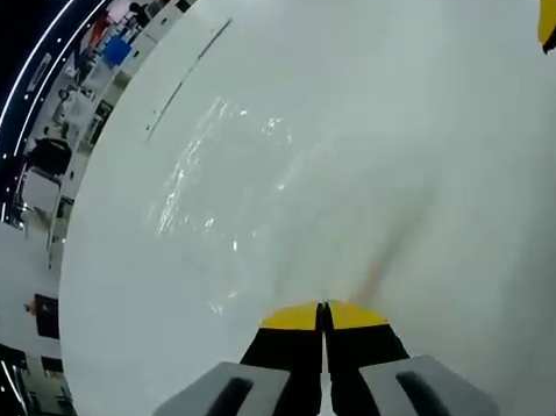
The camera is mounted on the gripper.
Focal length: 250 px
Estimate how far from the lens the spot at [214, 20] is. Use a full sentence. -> The camera sees the spot at [214, 20] at a depth of 17.8 in.
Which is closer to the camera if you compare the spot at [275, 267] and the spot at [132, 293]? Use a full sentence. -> Comparing how far the spot at [275, 267] and the spot at [132, 293] are from the camera, the nearer is the spot at [275, 267].
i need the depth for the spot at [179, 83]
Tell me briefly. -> The spot at [179, 83] sits 15.5 in from the camera.
